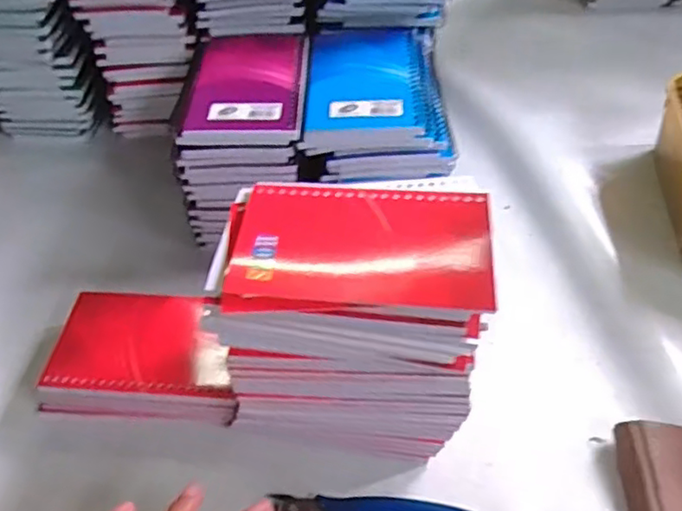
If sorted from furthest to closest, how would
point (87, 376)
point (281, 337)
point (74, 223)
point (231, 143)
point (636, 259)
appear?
point (74, 223), point (636, 259), point (231, 143), point (87, 376), point (281, 337)

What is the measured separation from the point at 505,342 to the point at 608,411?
7.9 cm

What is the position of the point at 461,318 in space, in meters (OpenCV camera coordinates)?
(0.057, 0.030, 0.305)

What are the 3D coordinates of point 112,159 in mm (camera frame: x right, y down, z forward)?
(-228, -96, 623)

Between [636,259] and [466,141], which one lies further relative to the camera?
[466,141]

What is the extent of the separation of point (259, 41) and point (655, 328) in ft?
1.230

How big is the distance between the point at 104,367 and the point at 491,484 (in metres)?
0.253

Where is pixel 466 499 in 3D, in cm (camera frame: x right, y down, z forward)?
(7.4, 14.4, 37.8)

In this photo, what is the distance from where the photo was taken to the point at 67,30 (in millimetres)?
556

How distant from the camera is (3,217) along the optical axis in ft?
1.842

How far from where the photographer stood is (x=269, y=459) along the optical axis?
396 mm

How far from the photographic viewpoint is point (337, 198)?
349 millimetres

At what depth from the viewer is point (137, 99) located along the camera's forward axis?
2.001 ft

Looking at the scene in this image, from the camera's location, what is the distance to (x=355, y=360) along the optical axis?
13.17 inches

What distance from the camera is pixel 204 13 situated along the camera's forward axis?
539mm

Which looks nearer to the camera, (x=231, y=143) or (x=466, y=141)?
(x=231, y=143)

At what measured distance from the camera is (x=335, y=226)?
13.25 inches

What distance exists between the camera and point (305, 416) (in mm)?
371

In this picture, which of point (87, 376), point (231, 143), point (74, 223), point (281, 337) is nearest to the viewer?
point (281, 337)

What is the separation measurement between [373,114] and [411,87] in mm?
42

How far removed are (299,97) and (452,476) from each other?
0.915 feet

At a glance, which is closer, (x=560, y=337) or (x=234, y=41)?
(x=560, y=337)

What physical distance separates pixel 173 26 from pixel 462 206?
1.135 ft
